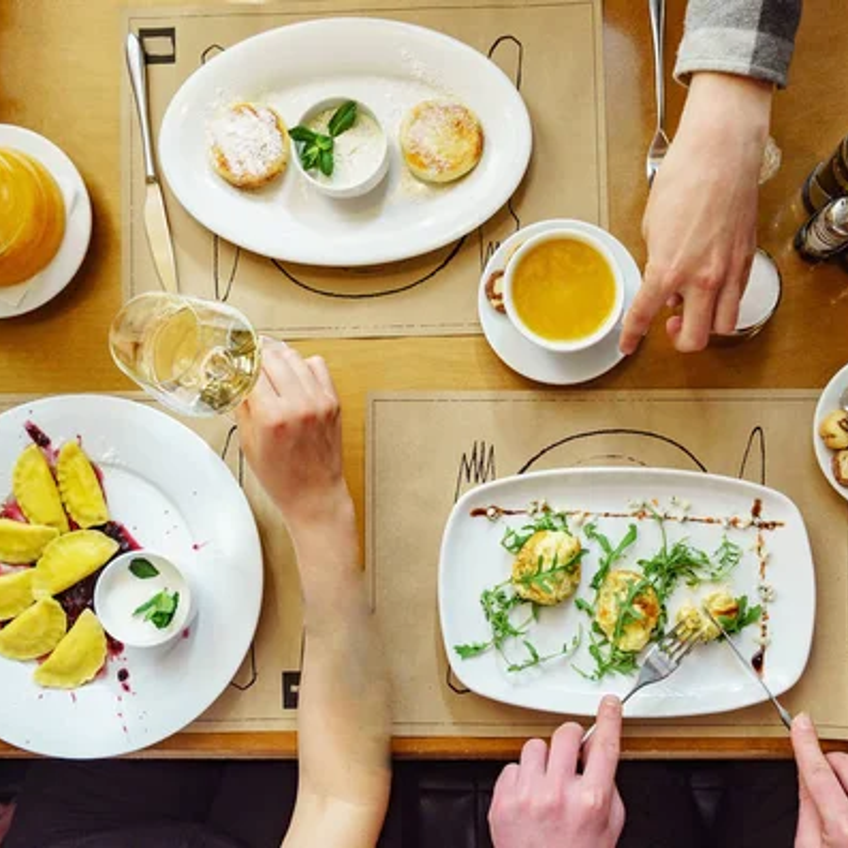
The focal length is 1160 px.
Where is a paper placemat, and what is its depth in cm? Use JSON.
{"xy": [571, 438], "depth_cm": 96.0}
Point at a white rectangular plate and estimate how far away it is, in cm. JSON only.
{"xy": [562, 622], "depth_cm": 94.6}
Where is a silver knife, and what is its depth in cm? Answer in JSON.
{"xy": [150, 176], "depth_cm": 96.4}
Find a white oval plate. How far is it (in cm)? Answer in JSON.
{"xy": [368, 82], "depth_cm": 97.1}
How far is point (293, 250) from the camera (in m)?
0.955
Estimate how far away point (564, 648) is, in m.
0.943
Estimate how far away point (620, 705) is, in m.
0.908
